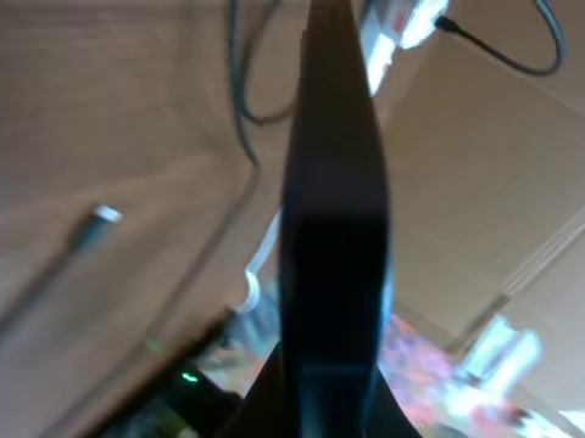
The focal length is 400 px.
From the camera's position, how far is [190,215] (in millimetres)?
336

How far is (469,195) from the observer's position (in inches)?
33.36

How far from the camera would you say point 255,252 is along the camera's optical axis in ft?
1.928

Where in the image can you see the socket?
[400,18]

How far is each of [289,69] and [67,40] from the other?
19.5 centimetres

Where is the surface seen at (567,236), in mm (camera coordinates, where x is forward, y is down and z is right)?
(786, 36, 561)

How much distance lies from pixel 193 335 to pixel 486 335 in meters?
0.714

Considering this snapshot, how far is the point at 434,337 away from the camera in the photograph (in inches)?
39.25

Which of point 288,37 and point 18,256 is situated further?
point 288,37

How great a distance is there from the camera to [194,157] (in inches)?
11.11

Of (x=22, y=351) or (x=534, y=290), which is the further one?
(x=534, y=290)

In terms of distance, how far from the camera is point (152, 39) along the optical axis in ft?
0.616

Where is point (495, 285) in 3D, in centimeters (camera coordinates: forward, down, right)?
(88.3, 15.1, 46.1)

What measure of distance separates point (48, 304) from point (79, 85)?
0.145 metres

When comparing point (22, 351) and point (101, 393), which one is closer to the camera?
point (22, 351)

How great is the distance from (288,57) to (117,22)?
16.3 centimetres

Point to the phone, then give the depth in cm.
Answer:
(333, 183), 4.5 cm

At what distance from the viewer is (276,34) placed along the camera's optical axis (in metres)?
0.273

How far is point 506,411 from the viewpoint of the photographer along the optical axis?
97.7cm
